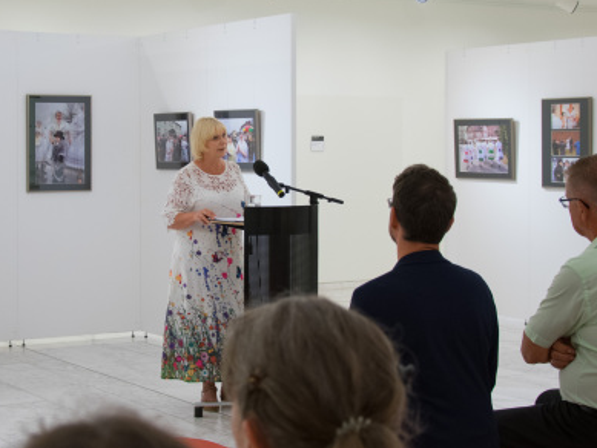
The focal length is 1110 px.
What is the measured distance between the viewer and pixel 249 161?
26.8 feet

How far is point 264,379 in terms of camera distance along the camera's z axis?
1622 mm

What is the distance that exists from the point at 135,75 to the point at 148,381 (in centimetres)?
283

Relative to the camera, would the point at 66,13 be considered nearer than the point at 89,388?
No

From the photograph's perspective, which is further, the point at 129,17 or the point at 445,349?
the point at 129,17

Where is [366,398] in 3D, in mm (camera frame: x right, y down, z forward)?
(95, 247, 1590)

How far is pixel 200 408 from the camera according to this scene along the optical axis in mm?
7124

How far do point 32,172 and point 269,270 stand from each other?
11.4ft

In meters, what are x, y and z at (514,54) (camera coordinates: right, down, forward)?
(2.11, -1.65, 10.84)

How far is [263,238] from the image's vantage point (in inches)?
255

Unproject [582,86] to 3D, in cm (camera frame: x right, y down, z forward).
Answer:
(258, -125, 1018)

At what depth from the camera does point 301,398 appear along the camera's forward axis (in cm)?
159

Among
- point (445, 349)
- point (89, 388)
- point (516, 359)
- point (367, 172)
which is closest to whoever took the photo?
point (445, 349)

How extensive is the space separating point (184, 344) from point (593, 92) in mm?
4899

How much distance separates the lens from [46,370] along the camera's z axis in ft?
28.0

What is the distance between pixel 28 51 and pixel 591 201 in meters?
5.99

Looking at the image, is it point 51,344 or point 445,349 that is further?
point 51,344

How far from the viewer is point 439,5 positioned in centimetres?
1370

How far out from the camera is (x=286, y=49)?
781cm

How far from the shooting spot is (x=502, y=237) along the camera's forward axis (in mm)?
10994

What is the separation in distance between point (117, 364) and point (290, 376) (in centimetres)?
740

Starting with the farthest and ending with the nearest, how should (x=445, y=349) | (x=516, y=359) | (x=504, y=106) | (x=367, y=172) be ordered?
(x=367, y=172)
(x=504, y=106)
(x=516, y=359)
(x=445, y=349)

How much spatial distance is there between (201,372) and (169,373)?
9.2 inches
